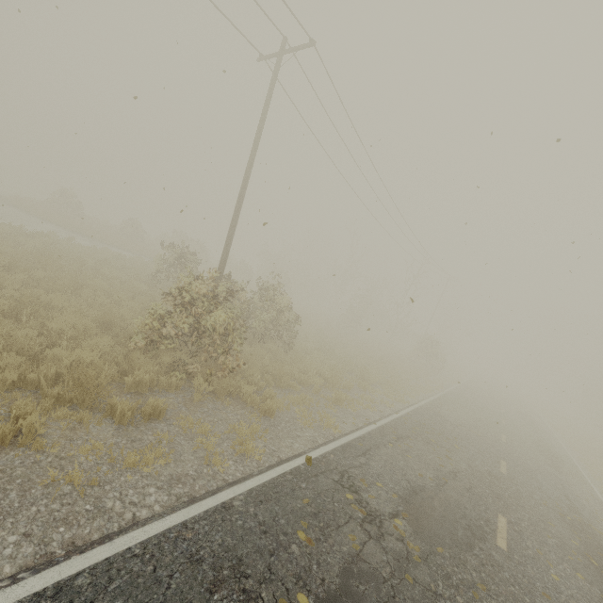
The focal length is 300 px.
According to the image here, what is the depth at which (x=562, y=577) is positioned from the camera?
5.87 metres

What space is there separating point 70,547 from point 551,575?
26.5 ft

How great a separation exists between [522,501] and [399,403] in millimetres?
5774

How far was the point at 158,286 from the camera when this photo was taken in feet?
51.3

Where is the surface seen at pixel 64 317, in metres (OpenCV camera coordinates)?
(-5.95, 0.39, 7.57)

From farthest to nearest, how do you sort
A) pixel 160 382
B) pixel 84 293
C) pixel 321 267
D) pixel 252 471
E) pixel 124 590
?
pixel 321 267 → pixel 84 293 → pixel 160 382 → pixel 252 471 → pixel 124 590

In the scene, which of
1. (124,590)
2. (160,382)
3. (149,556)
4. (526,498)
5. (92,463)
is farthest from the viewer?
(526,498)

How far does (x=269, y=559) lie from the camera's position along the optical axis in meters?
3.80

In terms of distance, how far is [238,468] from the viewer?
5426 mm

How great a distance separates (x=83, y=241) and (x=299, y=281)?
2754cm

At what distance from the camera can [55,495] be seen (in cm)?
370

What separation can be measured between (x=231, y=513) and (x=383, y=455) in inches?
191

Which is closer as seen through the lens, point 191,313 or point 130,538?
point 130,538

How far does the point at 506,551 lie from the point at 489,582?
1.42 meters

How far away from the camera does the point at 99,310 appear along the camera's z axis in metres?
9.67

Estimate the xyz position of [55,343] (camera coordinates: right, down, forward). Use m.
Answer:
(-5.69, 0.97, 6.97)

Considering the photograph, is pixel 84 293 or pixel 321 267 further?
pixel 321 267

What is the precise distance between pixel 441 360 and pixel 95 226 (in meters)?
34.6

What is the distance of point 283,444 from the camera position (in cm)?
679

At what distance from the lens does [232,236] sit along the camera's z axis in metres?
12.0

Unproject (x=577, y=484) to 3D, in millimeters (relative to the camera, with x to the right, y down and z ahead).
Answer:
(11390, 7574, 12461)

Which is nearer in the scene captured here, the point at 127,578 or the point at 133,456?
the point at 127,578
